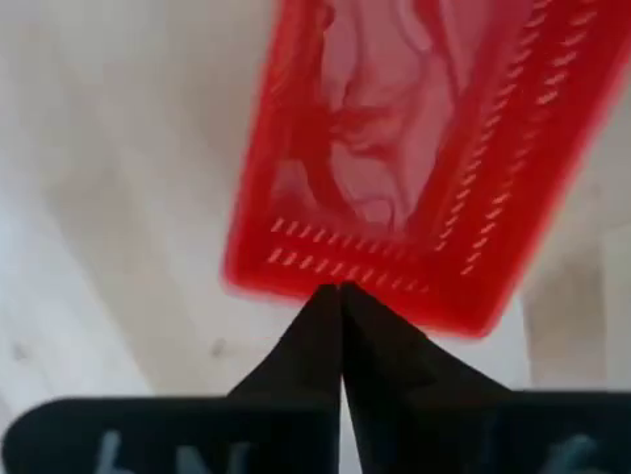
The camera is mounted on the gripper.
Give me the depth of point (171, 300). 9.4 inches
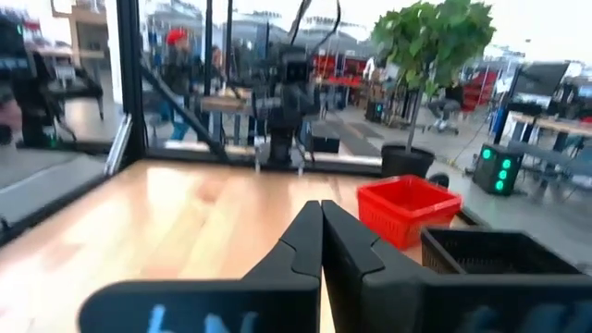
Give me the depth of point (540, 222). 104.4 inches
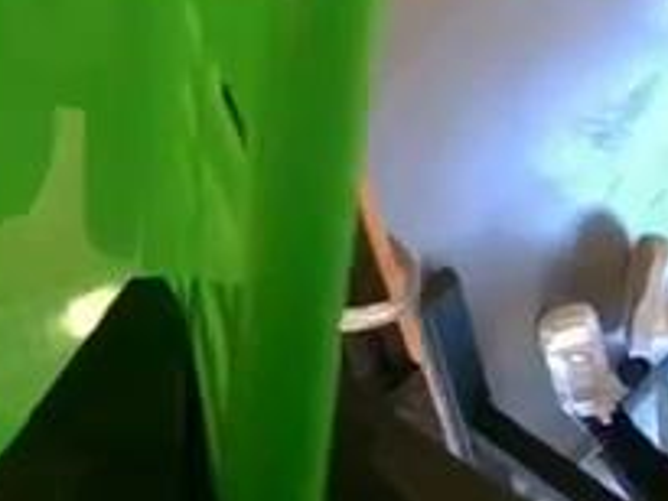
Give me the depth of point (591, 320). 87.9 inches
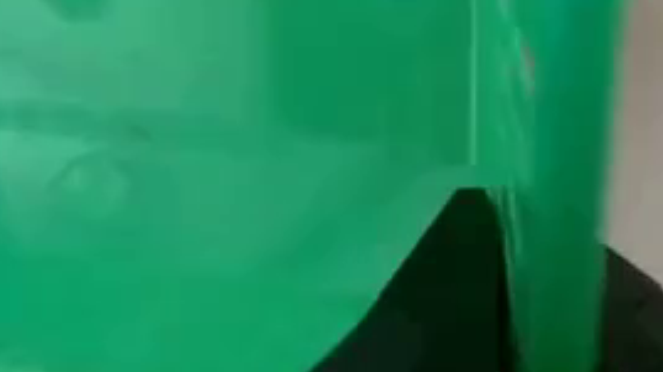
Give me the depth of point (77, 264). 6.5 inches
